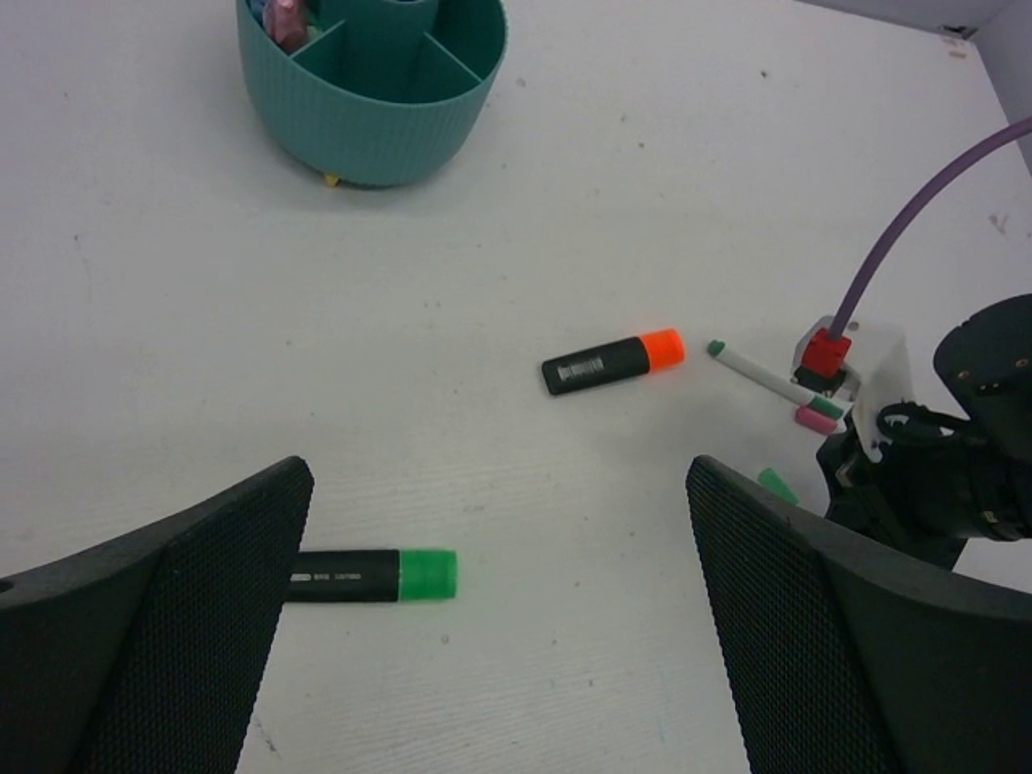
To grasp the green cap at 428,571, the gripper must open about 3 cm.
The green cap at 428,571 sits 34 cm from the camera.
